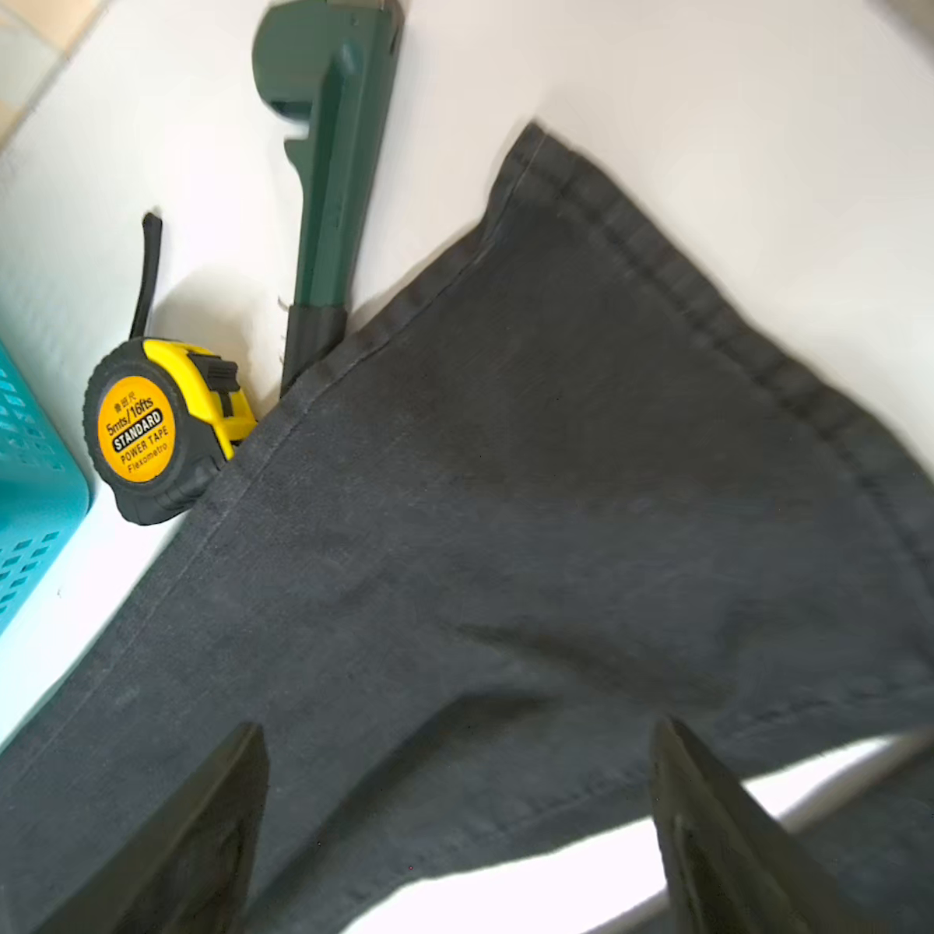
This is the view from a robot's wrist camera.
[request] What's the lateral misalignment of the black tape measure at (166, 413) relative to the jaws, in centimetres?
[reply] left by 11.0
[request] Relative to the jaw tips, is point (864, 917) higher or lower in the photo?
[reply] Lower.
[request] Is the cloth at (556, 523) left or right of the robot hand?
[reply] right
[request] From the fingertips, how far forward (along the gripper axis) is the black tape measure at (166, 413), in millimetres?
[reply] 133
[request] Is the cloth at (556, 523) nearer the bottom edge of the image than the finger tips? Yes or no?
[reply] No.
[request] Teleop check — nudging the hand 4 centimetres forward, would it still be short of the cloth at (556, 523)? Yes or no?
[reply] Yes.
